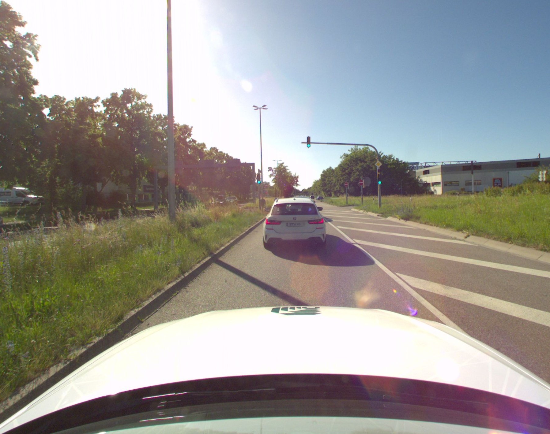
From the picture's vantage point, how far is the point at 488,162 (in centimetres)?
6727

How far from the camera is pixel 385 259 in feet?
22.3

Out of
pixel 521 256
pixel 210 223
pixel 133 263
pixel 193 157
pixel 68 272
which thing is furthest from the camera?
pixel 193 157

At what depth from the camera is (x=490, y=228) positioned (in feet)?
29.8

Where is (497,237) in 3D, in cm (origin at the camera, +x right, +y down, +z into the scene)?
(672, 61, 862)

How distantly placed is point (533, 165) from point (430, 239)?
249 ft

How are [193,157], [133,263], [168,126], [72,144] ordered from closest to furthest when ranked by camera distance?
[133,263] < [168,126] < [72,144] < [193,157]

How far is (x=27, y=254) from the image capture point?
5208 mm

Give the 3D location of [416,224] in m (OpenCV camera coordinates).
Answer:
(6.77, 0.33, 13.84)

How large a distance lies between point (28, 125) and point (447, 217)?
2806cm

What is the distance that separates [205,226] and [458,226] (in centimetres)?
929

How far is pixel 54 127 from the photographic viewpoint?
2574 centimetres

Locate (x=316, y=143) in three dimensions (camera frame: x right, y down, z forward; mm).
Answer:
(3277, -5711, 22726)

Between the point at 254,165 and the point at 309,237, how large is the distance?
107 ft

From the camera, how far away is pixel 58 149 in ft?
86.3

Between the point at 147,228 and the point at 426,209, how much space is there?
15314mm

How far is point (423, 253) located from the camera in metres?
7.43

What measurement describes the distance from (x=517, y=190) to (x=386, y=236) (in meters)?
18.4

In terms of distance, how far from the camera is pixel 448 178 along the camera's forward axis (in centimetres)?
7240

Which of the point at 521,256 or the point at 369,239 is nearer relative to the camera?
the point at 521,256

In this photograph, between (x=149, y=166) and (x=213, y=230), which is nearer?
(x=213, y=230)

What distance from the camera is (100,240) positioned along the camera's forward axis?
6.35m

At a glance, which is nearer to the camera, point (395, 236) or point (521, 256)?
point (521, 256)
